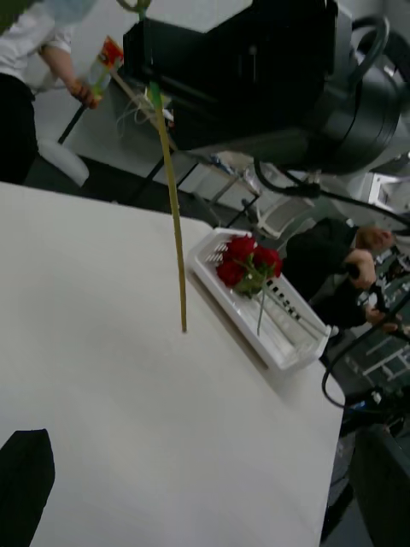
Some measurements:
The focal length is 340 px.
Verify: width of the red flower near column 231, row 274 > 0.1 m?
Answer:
No
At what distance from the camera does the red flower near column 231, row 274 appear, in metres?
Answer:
0.861 m
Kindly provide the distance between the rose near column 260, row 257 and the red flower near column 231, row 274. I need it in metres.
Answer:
0.096 m
